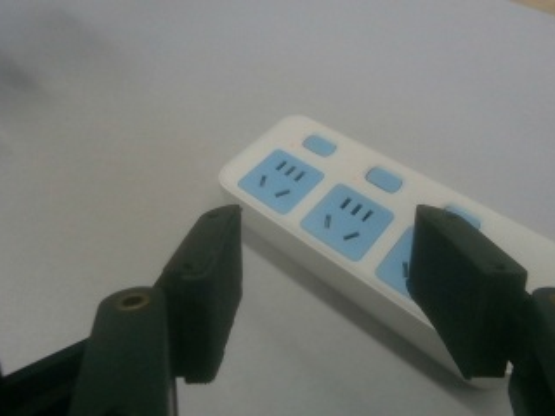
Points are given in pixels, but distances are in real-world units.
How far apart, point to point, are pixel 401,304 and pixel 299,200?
7.0 cm
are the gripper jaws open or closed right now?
open
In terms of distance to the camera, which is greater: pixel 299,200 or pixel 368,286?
Pixel 299,200
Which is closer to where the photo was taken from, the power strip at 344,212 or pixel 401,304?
Pixel 401,304
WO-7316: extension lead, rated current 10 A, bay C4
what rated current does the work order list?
10 A
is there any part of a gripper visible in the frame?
yes, there is
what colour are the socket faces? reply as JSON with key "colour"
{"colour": "blue"}
